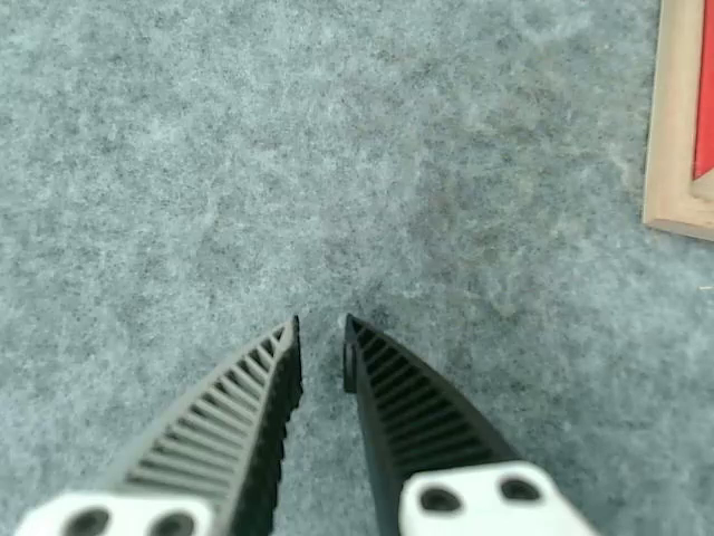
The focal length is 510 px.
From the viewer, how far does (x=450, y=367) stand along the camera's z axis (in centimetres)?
14.3

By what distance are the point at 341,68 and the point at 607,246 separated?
9.6 cm

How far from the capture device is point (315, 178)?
6.00 inches

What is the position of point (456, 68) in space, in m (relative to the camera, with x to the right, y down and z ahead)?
(0.035, -0.061, 0.160)

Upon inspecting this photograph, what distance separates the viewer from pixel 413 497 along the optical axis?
0.07m

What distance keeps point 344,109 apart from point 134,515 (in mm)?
123

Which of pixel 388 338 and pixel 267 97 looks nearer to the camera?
pixel 388 338

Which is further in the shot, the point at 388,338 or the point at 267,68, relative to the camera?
the point at 267,68

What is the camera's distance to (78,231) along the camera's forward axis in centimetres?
14.9

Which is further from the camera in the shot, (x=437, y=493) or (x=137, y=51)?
(x=137, y=51)

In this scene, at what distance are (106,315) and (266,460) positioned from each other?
3.11 inches

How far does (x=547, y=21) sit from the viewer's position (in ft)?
0.53

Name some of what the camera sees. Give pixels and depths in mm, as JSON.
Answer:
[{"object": "tray", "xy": [675, 133], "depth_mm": 145}]

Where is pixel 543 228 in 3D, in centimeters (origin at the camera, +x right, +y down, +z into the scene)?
(5.8, -1.0, 14.9)

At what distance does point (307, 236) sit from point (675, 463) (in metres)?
0.12

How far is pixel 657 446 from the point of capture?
139mm

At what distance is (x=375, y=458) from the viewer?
3.51 inches

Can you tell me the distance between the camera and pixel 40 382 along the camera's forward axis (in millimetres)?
141
